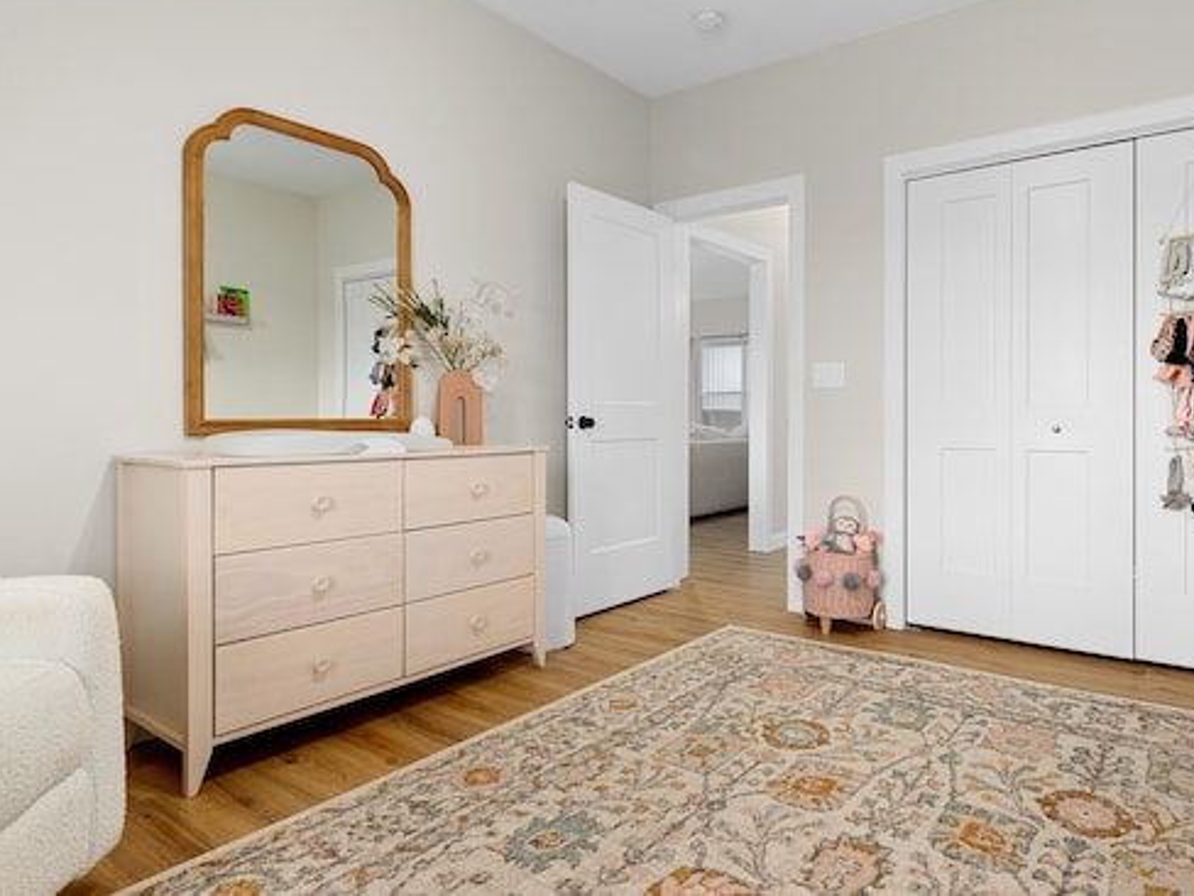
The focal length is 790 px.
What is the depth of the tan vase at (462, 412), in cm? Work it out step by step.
Opposite edges: (459, 370), (459, 445)
True size ~ 28.5 cm
Size in the image = 445 - 370 = 75 px
Depth = focal length * true size / size in the image = 790 * 28.5 / 75 = 300.2 cm
